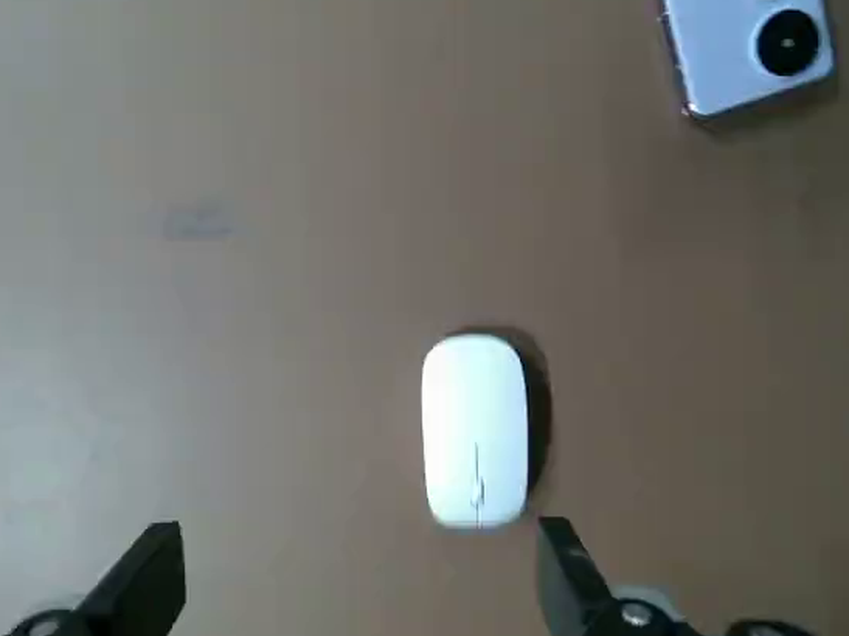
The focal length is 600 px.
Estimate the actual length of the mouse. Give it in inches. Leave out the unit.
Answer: 4.4
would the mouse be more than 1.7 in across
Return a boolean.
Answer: True
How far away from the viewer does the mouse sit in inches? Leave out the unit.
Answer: 13.0
